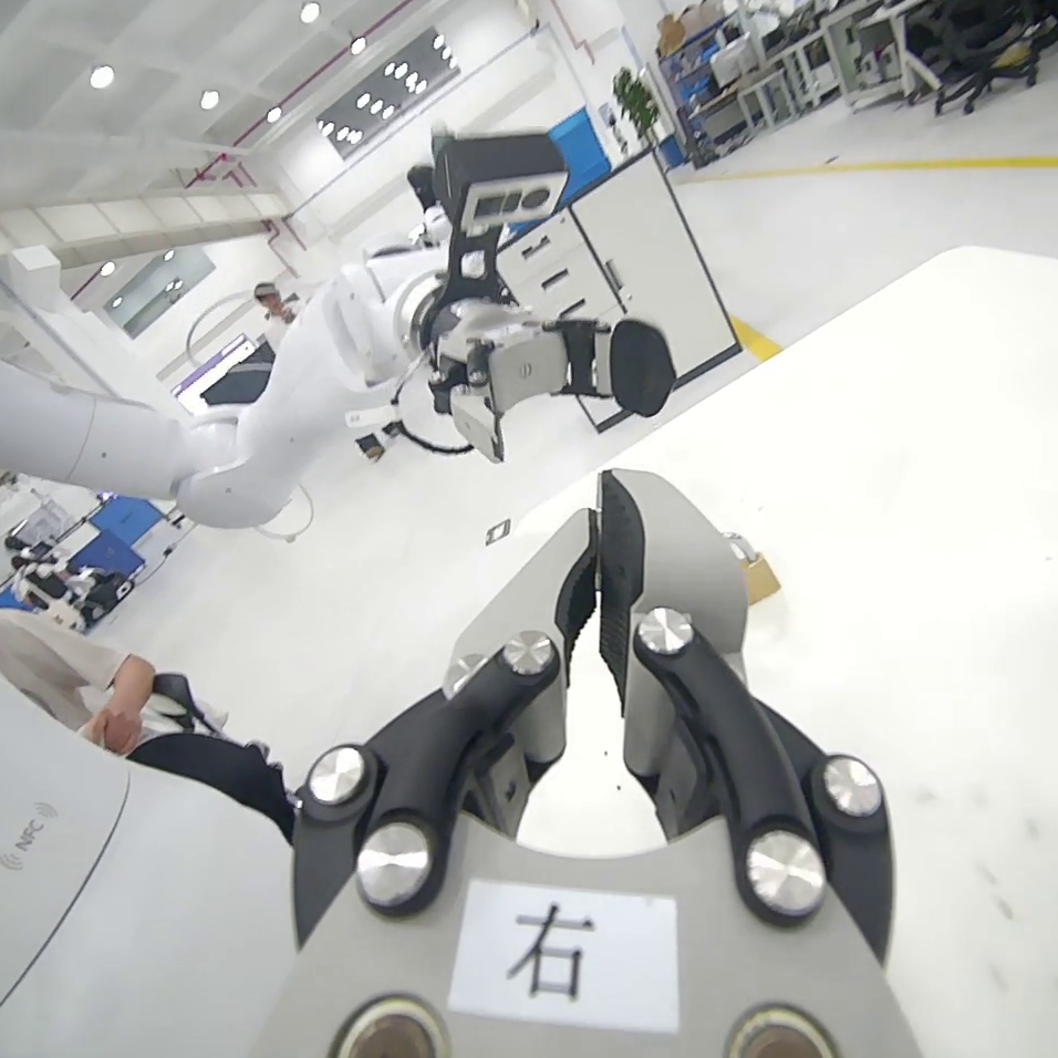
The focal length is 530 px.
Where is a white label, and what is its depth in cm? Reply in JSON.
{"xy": [541, 953], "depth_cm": 5.1}
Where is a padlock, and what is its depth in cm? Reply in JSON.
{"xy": [763, 583], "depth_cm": 36.0}
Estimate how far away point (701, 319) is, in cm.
218.3
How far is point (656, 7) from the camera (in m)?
5.223
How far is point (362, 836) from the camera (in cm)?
6.2
